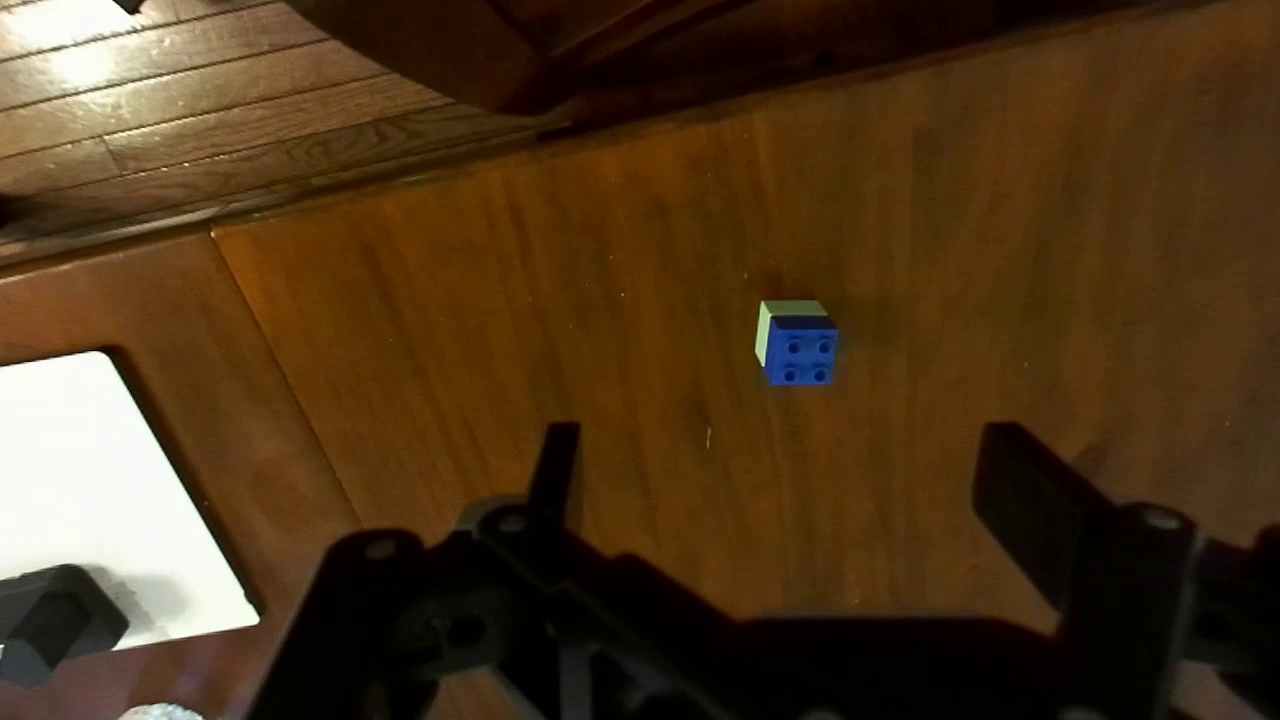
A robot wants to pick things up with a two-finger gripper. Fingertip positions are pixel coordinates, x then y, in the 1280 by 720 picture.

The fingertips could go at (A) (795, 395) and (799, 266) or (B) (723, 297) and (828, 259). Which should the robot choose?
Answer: A

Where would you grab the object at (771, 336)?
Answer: [[740, 319], [839, 345]]

